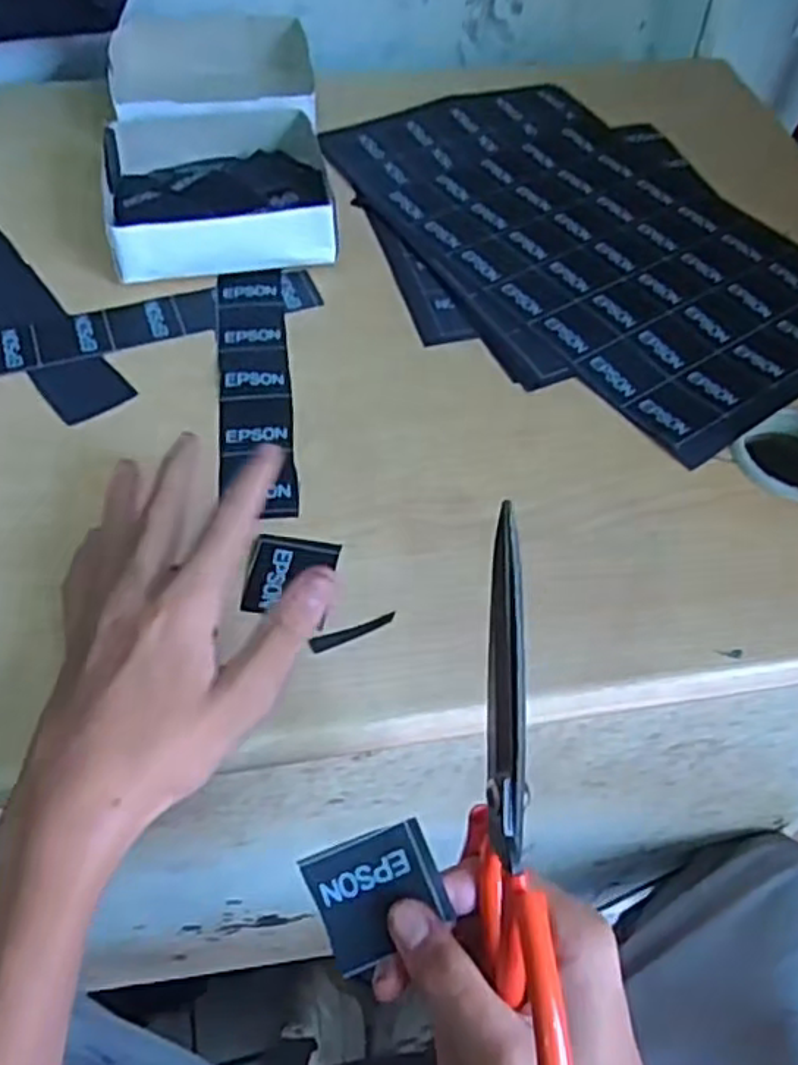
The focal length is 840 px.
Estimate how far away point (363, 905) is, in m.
0.291
